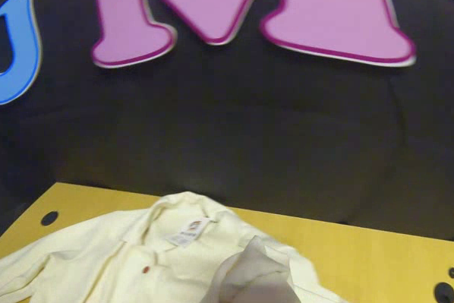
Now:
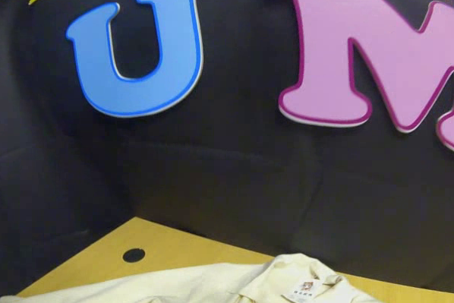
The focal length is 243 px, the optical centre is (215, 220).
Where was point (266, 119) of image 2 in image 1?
[93, 73]
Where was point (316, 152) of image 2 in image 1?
[144, 90]
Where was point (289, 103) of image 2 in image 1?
[100, 55]
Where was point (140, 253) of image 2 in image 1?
[54, 215]
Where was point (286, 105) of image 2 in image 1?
[98, 57]
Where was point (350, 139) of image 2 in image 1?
[168, 68]
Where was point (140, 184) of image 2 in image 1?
[42, 154]
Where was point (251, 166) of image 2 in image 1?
[102, 118]
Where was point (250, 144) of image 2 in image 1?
[93, 99]
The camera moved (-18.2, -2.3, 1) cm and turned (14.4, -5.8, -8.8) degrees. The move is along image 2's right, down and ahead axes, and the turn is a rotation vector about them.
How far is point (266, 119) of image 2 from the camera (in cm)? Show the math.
Match in image 1: (93, 73)
Lens distortion: too large to triangulate
Depth by eye ≈ 31.4 cm
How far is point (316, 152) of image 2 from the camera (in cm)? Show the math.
Match in image 1: (144, 90)
Lens distortion: too large to triangulate
Depth by eye ≈ 31.2 cm
